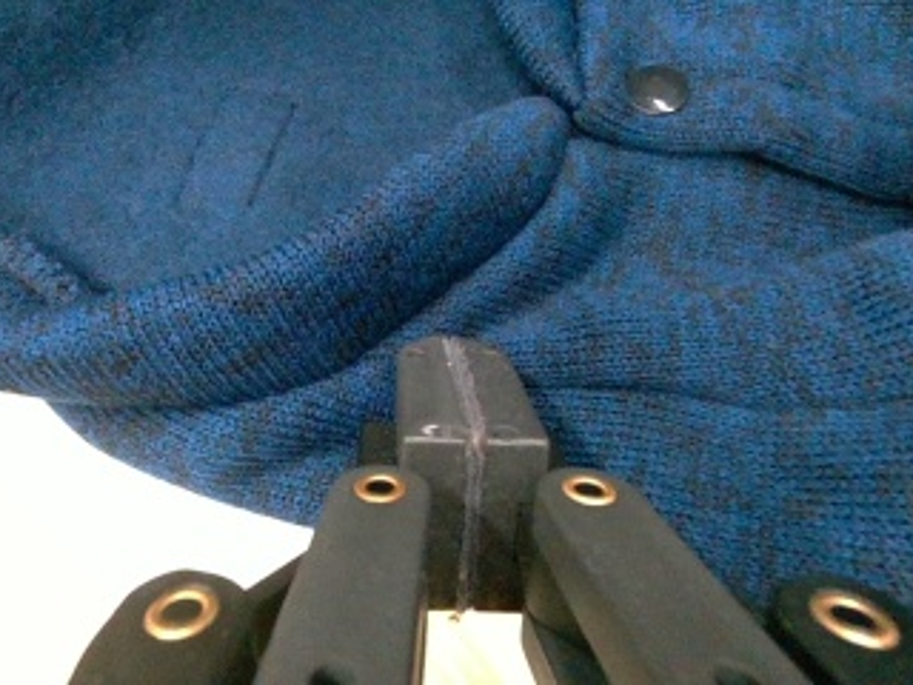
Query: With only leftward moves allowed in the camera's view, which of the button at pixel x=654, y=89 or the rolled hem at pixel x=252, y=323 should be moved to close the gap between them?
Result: the button
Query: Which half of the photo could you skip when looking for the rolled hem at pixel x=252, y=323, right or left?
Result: right
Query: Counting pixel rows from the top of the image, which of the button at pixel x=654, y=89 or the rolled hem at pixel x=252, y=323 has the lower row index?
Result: the button
